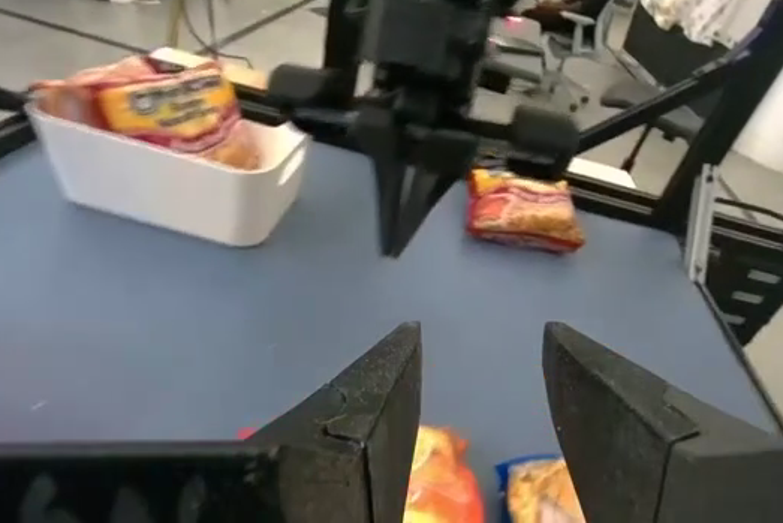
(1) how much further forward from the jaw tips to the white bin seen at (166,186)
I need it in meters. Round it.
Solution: 0.29 meters
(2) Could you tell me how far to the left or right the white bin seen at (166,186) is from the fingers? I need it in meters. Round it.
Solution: left by 0.23 meters
